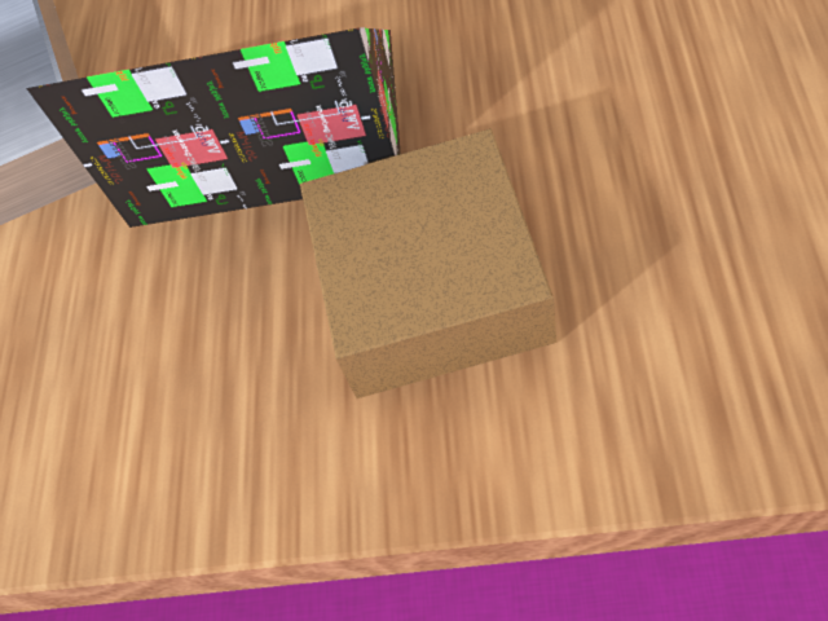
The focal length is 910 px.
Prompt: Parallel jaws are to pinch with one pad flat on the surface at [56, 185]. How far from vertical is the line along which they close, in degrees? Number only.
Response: 90

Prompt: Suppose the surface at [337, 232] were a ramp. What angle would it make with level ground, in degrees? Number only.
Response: 0

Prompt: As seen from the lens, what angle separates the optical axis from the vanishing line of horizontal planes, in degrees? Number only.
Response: 58

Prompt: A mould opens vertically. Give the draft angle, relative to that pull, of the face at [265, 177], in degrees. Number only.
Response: 0

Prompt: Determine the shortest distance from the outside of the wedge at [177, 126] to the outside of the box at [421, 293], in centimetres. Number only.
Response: 1.4

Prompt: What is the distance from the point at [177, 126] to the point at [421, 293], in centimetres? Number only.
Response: 12.4

